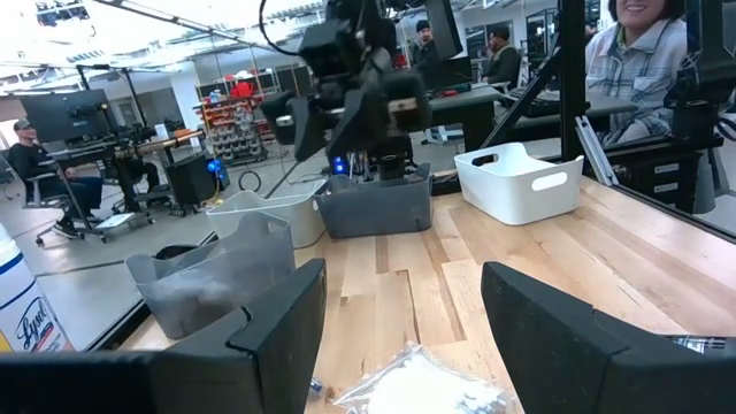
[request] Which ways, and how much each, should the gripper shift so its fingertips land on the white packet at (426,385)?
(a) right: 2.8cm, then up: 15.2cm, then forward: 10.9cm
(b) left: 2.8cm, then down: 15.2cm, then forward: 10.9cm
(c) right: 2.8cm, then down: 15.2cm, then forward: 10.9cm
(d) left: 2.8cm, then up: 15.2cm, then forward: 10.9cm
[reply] c
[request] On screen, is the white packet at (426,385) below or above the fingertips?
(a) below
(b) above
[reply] a
